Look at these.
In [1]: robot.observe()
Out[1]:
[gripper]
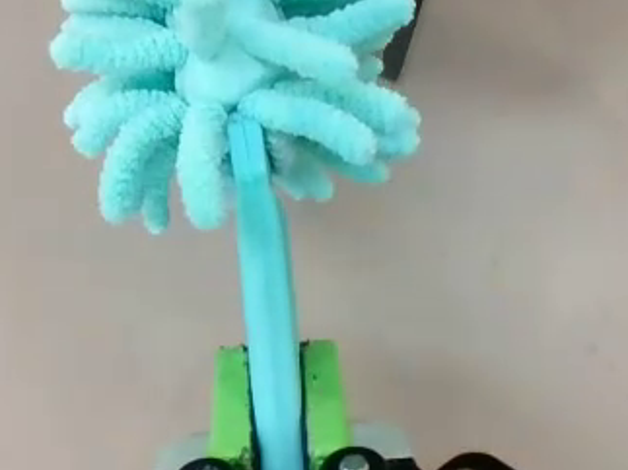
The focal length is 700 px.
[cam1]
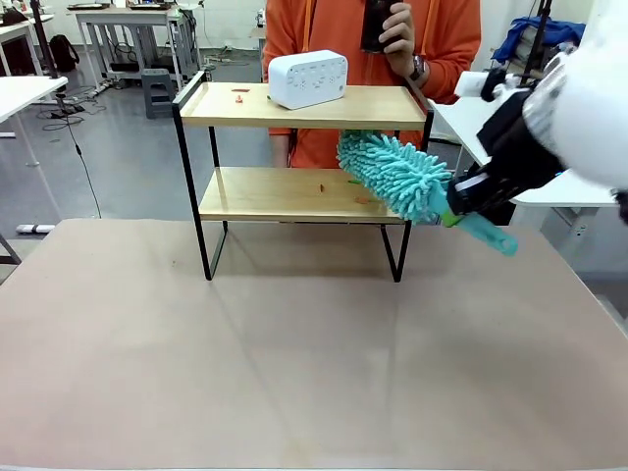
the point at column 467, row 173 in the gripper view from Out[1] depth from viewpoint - 0.407 metres
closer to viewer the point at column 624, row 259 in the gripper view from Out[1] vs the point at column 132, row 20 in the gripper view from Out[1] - The point at column 132, row 20 in the gripper view from Out[1]
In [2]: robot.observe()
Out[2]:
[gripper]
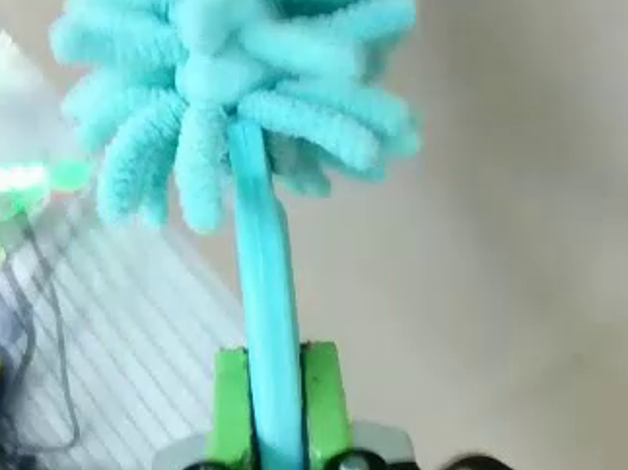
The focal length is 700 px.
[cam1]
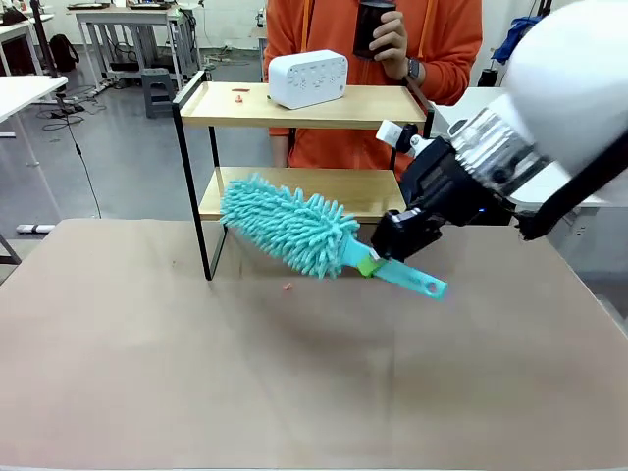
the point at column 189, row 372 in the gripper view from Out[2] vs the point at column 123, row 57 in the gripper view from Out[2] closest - The point at column 123, row 57 in the gripper view from Out[2]
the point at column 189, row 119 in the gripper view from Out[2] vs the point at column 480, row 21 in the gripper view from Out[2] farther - The point at column 480, row 21 in the gripper view from Out[2]
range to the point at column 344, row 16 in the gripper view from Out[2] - 0.145 metres
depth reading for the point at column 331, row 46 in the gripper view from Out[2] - 0.138 metres
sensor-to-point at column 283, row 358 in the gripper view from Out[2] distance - 0.137 metres
